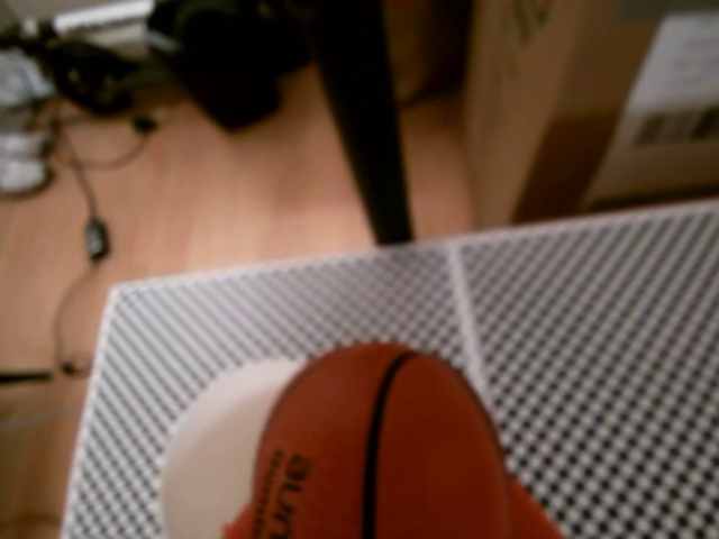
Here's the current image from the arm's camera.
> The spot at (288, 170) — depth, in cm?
91.9 centimeters
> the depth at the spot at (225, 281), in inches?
11.5 inches
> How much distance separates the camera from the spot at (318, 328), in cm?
26.5 centimeters
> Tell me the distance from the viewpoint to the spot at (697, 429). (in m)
0.211 meters
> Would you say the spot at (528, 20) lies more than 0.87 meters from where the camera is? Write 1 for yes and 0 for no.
0
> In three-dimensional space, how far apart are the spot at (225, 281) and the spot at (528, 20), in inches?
14.8 inches
